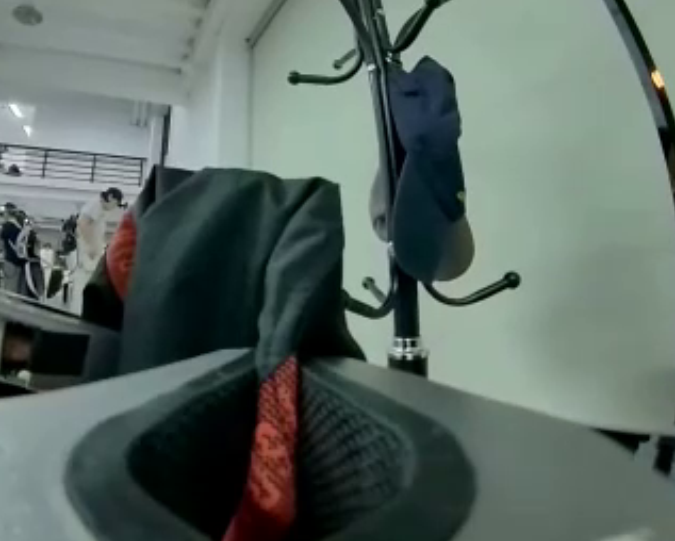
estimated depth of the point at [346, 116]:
1051 mm
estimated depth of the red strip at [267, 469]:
86 mm
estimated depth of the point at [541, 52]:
530 mm
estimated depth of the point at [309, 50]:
1220 mm
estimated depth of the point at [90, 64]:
1915 mm
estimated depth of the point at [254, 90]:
1733 mm
